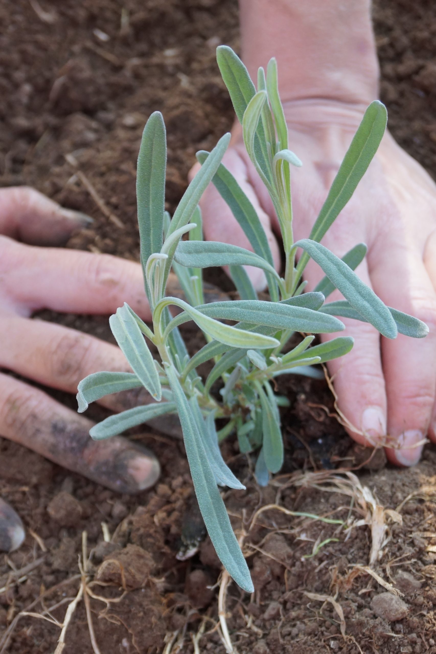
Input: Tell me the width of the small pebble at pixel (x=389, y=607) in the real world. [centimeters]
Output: 0.9 cm
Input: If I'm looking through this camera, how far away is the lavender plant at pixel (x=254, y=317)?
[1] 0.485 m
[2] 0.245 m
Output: [2] 0.245 m
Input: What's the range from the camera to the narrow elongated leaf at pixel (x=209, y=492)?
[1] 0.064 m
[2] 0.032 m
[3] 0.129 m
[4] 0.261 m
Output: [4] 0.261 m
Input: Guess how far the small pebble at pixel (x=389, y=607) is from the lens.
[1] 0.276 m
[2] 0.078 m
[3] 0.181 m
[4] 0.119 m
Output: [1] 0.276 m
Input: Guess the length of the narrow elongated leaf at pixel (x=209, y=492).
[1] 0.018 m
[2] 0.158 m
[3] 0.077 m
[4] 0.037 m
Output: [3] 0.077 m
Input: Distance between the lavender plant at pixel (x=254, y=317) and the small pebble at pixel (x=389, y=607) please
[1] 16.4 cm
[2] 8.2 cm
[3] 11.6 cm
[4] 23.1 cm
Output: [3] 11.6 cm
